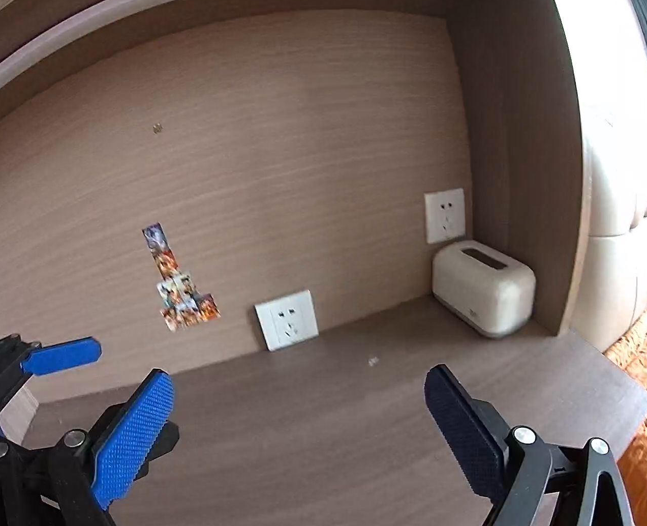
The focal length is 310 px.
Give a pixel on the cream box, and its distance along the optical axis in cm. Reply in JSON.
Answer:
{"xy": [482, 288], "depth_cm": 40.2}

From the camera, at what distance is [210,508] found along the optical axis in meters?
0.232

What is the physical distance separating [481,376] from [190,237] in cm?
42.7

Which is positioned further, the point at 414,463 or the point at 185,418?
the point at 185,418

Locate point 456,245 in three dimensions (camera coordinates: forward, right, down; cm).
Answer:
(50.1, 22.7, -3.3)

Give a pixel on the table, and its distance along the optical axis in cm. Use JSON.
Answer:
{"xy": [350, 461], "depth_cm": 27.9}

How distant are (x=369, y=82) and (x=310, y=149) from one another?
0.136 metres

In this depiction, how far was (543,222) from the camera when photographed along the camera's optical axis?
36.8 centimetres

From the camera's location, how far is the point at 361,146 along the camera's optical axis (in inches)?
16.58

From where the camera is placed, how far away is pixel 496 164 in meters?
0.427

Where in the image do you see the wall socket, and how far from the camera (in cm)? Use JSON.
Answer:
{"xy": [287, 321], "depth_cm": 46.8}

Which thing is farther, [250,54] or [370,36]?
[370,36]

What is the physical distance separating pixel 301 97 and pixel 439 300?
0.395m

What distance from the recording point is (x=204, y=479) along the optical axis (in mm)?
267

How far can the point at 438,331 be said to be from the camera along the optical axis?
45.0 cm

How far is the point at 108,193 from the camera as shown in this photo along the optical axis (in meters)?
0.333

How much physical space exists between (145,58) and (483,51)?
47.8 centimetres

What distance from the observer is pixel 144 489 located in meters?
0.247

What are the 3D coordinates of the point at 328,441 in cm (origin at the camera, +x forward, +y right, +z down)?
(30.7, 0.9, 19.8)

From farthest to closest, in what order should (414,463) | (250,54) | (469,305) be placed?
(469,305), (250,54), (414,463)
